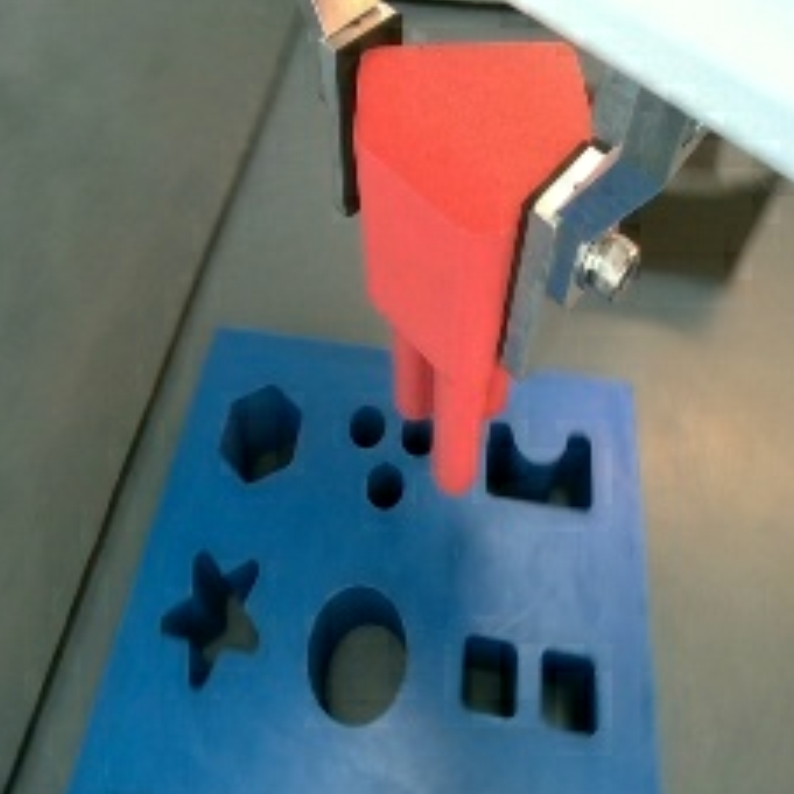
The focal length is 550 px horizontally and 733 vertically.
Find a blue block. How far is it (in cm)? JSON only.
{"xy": [295, 498], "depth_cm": 26.8}
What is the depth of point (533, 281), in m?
0.123
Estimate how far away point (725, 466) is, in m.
0.321
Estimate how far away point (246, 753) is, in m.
0.221
